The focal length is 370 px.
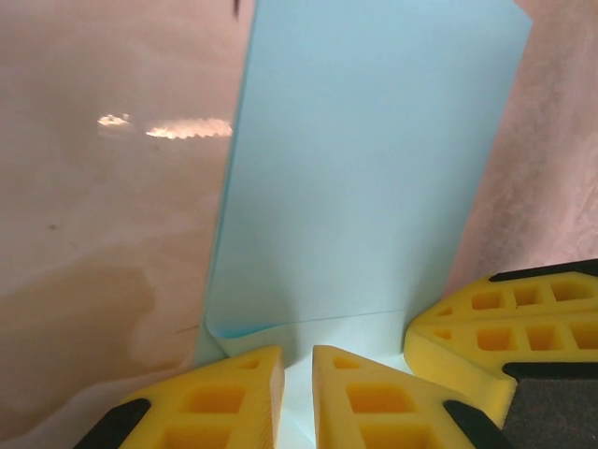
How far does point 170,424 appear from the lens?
0.058 metres

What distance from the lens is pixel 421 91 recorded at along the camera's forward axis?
0.321ft

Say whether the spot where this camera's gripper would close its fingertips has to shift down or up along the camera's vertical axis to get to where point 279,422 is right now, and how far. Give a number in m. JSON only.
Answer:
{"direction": "down", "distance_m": 0.019}

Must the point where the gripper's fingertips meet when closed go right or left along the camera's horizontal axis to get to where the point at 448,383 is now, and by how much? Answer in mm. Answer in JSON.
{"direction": "right", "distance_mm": 46}

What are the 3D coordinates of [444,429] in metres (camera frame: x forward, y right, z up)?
(0.056, 0.023, -0.031)

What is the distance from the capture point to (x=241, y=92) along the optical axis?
0.067m

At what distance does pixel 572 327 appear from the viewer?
9.6cm

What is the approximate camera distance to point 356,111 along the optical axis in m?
0.086

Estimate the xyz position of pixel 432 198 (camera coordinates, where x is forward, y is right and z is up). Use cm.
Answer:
(11.5, 4.4, 0.9)

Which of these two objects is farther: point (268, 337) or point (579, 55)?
point (579, 55)

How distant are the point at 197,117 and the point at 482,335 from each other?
0.101 m

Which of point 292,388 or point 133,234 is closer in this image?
point 133,234

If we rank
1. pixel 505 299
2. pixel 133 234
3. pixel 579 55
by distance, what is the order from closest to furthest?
1. pixel 133 234
2. pixel 505 299
3. pixel 579 55

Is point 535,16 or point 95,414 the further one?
point 535,16

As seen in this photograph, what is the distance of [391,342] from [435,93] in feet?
0.264

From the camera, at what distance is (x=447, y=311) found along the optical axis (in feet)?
0.418

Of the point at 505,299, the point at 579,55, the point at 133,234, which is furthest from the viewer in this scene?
the point at 579,55

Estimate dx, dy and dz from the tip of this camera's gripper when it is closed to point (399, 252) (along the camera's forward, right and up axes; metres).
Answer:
(0.019, 0.032, 0.027)

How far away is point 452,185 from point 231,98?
84mm

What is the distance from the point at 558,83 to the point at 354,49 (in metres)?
0.117

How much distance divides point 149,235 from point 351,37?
0.058m

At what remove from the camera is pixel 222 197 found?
71 mm

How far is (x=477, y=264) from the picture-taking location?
149mm

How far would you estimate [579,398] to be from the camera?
0.082 metres

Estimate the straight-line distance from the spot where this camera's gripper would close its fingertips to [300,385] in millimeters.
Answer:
13

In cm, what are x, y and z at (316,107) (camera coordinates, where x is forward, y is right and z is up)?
(7.9, 0.5, 2.6)

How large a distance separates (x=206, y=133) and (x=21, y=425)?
0.058 m
